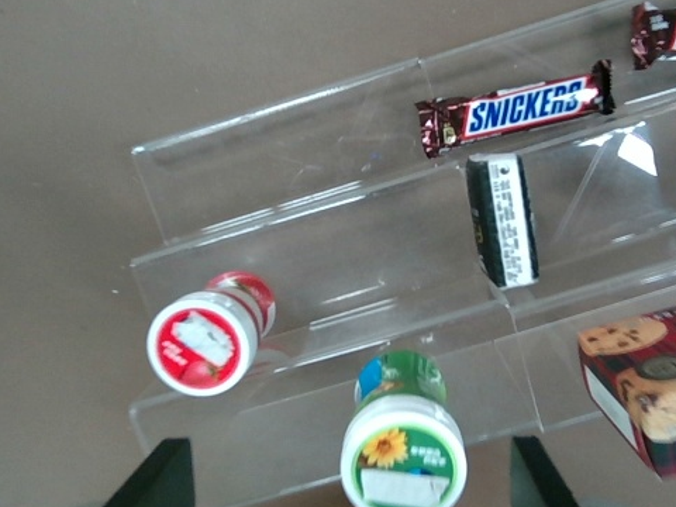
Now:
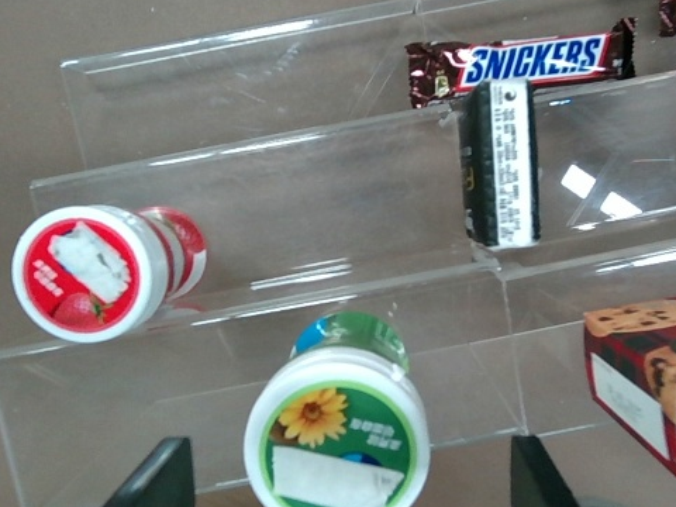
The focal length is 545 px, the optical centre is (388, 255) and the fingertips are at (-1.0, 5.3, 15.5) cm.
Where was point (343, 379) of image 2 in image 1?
[402, 422]
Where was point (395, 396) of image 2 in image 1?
[438, 429]
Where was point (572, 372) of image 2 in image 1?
[574, 375]
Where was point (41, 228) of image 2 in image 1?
[165, 318]
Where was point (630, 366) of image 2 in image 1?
[608, 382]
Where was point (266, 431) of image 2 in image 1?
[355, 460]
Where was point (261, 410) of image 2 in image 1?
[349, 446]
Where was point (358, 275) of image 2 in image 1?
[397, 310]
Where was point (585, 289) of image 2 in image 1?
[579, 309]
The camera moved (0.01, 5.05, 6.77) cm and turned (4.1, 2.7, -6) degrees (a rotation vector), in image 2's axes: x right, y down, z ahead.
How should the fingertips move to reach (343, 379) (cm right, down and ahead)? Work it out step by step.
In image 1: (402, 422)
Lens distortion: small
Without the rotation = (402, 422) rotated by (-4.1, -2.7, 6) degrees = (356, 465)
Shift in y = 465 − 379 = 86 px
Pixels from centre = 465 − 255 = 210 px
Depth = (focal length × move down − pixels from centre × move ahead) / shift = (545 × 5.05 − 210 × 6.77) / 86 = (2752.25 − 1421.7) / 86 = 1330.55 / 86 = 15.5 cm
Right of the camera = (x − centre x) × depth / focal length = (343 − 388) × 15.5 / 545 = -1.3 cm
Down from the camera = (y − centre y) × depth / focal length = (379 − 255) × 15.5 / 545 = 3.5 cm
From the fingertips = (right, down, depth) − fingertips = (-1.3, 3.5, 15.5) − (-1.0, 5.3, 15.5) = (-0.3, -1.8, 0.0) cm
Would the fingertips close on that exact spot? maybe
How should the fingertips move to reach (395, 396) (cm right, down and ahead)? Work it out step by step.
In image 1: (438, 429)
Lens distortion: small
Without the rotation = (438, 429) rotated by (-4.1, -2.7, 6) degrees = (392, 476)
Shift in y = 476 − 396 = 80 px
Pixels from centre = 476 − 255 = 221 px
Depth = (focal length × move down − pixels from centre × move ahead) / shift = (545 × 5.05 − 221 × 6.77) / 80 = (2752.25 − 1496.17) / 80 = 1256.08 / 80 = 15.7 cm
Right of the camera = (x − centre x) × depth / focal length = (395 − 388) × 15.7 / 545 = 0.2 cm
Down from the camera = (y − centre y) × depth / focal length = (396 − 255) × 15.7 / 545 = 4.1 cm
From the fingertips = (right, down, depth) − fingertips = (0.2, 4.1, 15.7) − (-1.0, 5.3, 15.5) = (1.2, -1.2, 0.2) cm
Would the fingertips close on that exact spot? maybe
